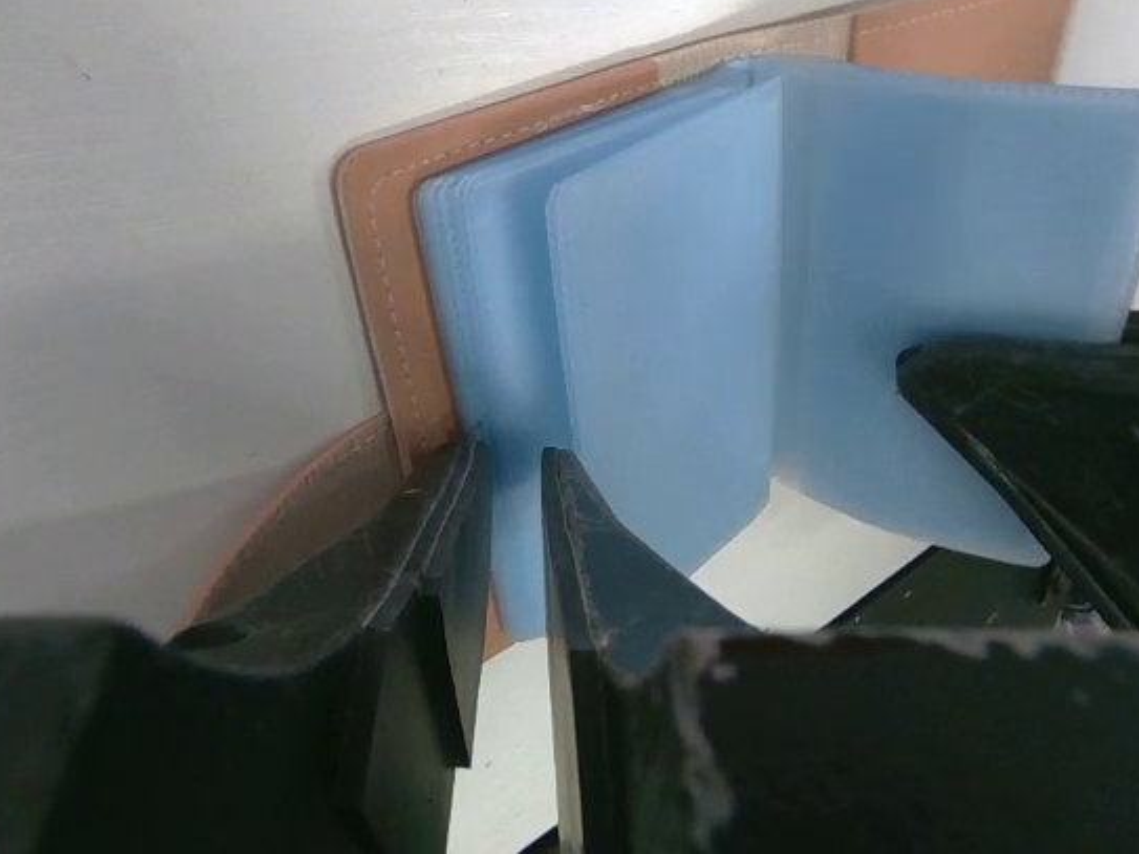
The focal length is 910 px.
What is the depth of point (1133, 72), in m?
0.28
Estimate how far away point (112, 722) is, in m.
0.03
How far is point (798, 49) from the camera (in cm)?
17.2
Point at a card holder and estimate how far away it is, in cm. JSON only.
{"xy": [697, 257], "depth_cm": 16.1}
